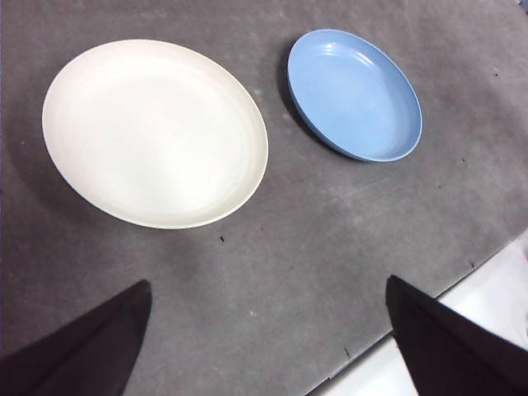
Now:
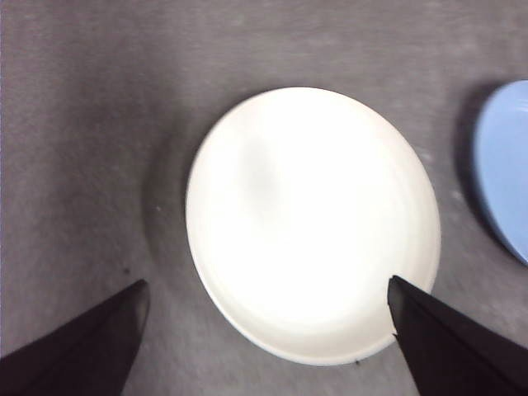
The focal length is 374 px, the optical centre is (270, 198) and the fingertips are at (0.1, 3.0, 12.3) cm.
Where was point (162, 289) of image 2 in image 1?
[35, 201]
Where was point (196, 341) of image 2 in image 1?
[72, 238]
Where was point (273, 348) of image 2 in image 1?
[143, 223]
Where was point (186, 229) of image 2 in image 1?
[50, 156]
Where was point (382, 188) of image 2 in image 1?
[221, 113]
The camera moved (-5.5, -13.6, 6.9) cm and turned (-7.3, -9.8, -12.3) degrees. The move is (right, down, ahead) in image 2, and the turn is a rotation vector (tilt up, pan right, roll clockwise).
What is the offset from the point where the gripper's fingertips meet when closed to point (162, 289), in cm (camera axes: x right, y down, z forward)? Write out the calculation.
In image 1: (35, 201)
Lens distortion: small
Corrected for the turn = (35, 201) rotated by (7.3, 9.8, 12.3) degrees = (122, 115)
Shift in y = 115 - 289 = -174 px
Pixels from centre = 115 - 198 = -83 px
Depth = (focal length × move down - pixels from centre × move ahead) / shift = (374 × (-13.6) - (-83) × 6.9) / (-174) = (-5086.4 - (-572.7)) / (-174) = -4513.7 / (-174) = 25.9 cm
Right of the camera = (x - centre x) × depth / focal length = (162 - 270) × 25.9 / 374 = -7.5 cm
Down from the camera = (y - centre y) × depth / focal length = (289 - 198) × 25.9 / 374 = 6.3 cm
From the fingertips = (right, down, depth) - fingertips = (-7.5, 6.3, 25.9) - (0.1, 3.0, 12.3) = (-7.6, 3.3, 13.6) cm
Between the fingers? no
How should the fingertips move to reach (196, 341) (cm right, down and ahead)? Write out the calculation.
In image 1: (72, 238)
Lens distortion: small
Corrected for the turn = (72, 238) rotated by (7.3, 9.8, 12.3) degrees = (149, 156)
Shift in y = 156 - 341 = -185 px
Pixels from centre = 156 - 198 = -42 px
Depth = (focal length × move down - pixels from centre × move ahead) / shift = (374 × (-13.6) - (-42) × 6.9) / (-185) = (-5086.4 - (-289.8)) / (-185) = -4796.6 / (-185) = 25.9 cm
Right of the camera = (x - centre x) × depth / focal length = (196 - 270) × 25.9 / 374 = -5.1 cm
Down from the camera = (y - centre y) × depth / focal length = (341 - 198) × 25.9 / 374 = 9.9 cm
From the fingertips = (right, down, depth) - fingertips = (-5.1, 9.9, 25.9) - (0.1, 3.0, 12.3) = (-5.2, 6.9, 13.6) cm
Between the fingers? no
